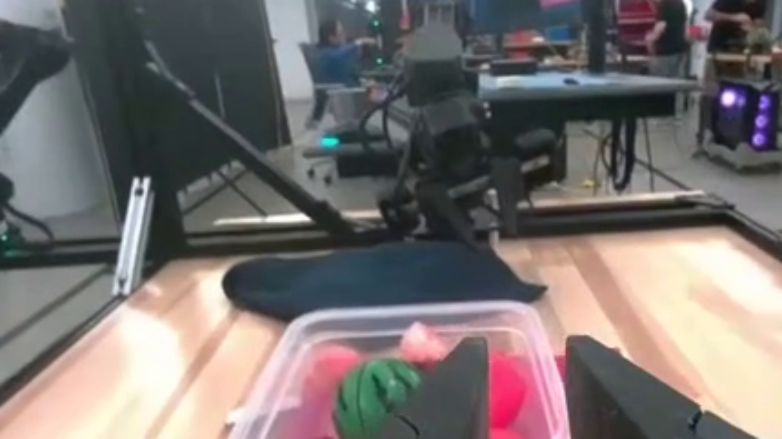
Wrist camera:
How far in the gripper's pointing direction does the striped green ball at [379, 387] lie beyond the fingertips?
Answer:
19.9 cm
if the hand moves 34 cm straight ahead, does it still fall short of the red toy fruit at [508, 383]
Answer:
no
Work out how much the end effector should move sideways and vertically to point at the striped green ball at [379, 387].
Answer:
left by 6.3 cm / down by 13.6 cm
